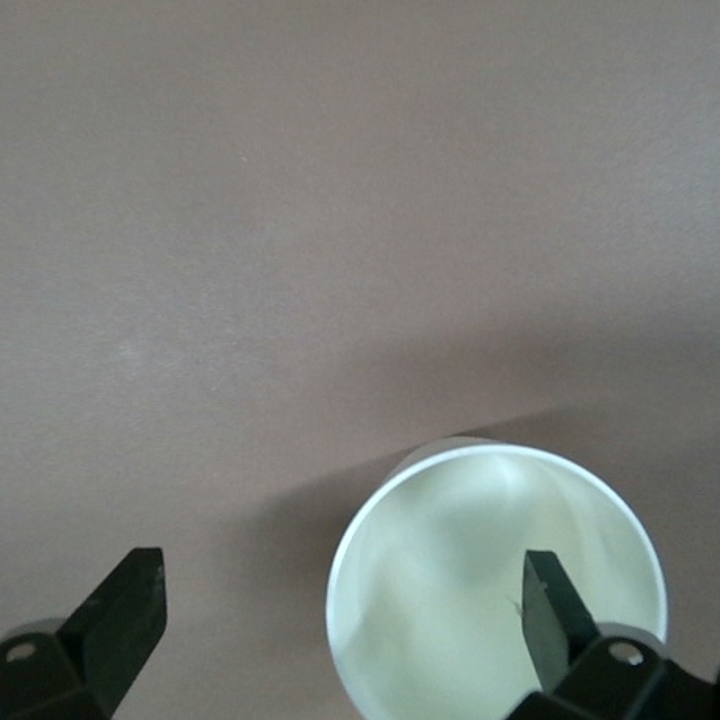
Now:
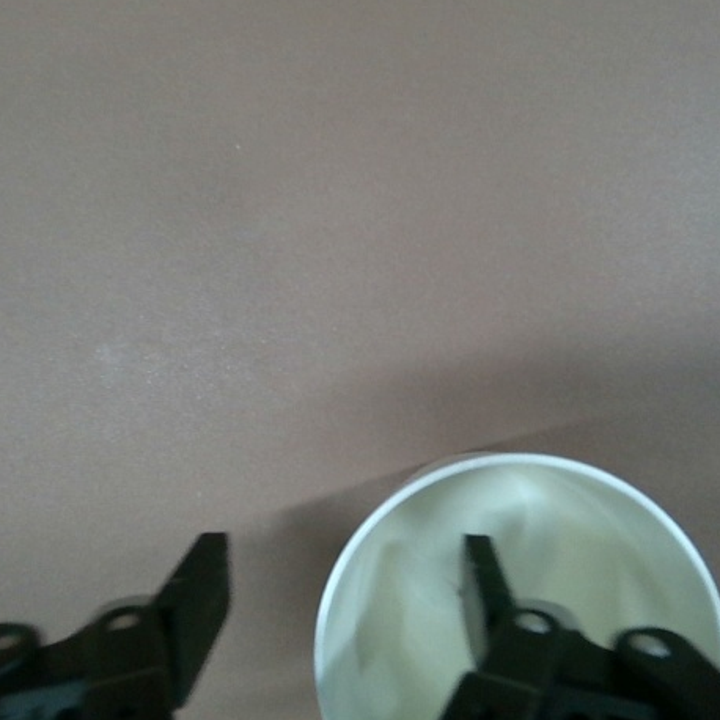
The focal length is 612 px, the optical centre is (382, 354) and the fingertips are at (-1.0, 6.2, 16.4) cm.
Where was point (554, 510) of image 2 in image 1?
[531, 490]
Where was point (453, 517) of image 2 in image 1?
[443, 494]
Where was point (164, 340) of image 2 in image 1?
[180, 337]
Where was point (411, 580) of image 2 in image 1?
[408, 557]
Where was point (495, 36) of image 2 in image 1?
[480, 55]
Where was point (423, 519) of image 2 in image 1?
[416, 495]
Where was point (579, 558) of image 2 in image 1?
[553, 529]
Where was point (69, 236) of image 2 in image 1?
[92, 242]
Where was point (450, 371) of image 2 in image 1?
[440, 363]
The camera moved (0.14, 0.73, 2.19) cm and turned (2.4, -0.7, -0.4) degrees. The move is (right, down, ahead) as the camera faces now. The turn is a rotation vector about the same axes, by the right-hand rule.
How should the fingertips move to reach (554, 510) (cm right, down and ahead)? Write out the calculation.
Same point in image 1: (531, 490)
Lens distortion: small
Corrected for the turn = (531, 490) rotated by (-2.4, 0.7, 0.4) degrees = (539, 519)
Disparity in x = 539 - 554 = -15 px
Pixels from centre = 539 - 382 = 157 px
Depth = (focal length · move right - pixels from centre · move ahead) / disparity = (612 · 0.14 - 157 · 2.19) / (-15) = (85.68 - 343.83) / (-15) = -258.15 / (-15) = 17.2 cm
Right of the camera = (x - centre x) · depth / focal length = (554 - 382) · 17.2 / 612 = 4.8 cm
Down from the camera = (y - centre y) · depth / focal length = (510 - 354) · 17.2 / 612 = 4.4 cm
Offset = (right, down, depth) - fingertips = (4.8, 4.4, 17.2) - (-1.0, 6.2, 16.4) = (5.8, -1.8, 0.8) cm
Between the fingers? no
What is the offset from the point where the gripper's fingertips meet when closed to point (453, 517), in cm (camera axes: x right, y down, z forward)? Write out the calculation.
Same point in image 1: (443, 494)
Lens distortion: small
Corrected for the turn = (443, 494) rotated by (-2.4, 0.7, 0.4) degrees = (450, 522)
Disparity in y = 522 - 517 = 5 px, too small to triangulate
Depth ≈ 18.2 cm
Right of the camera = (x - centre x) · depth / focal length = (453 - 382) · 18.2 / 612 = 2.1 cm
Down from the camera = (y - centre y) · depth / focal length = (517 - 354) · 18.2 / 612 = 4.8 cm
Offset = (right, down, depth) - fingertips = (2.1, 4.8, 18.2) - (-1.0, 6.2, 16.4) = (3.1, -1.4, 1.8) cm
Between the fingers? no
